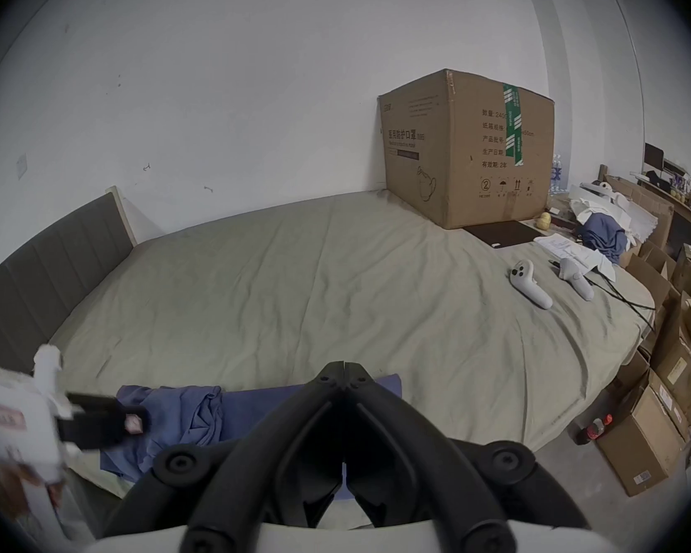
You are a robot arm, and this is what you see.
Q: please estimate depth for the surface at (528, 280)
A: Close to 40 cm.
Q: Give me the range from the camera to the surface at (540, 169).
A: Depth: 62 cm.
Q: The surface at (270, 391) — depth?
A: The camera is 29 cm from the surface at (270, 391).
Q: Looking at this photo, what's the depth of the surface at (490, 267)?
A: 50 cm.
Q: what depth is the surface at (449, 236) at
A: It's 65 cm away.
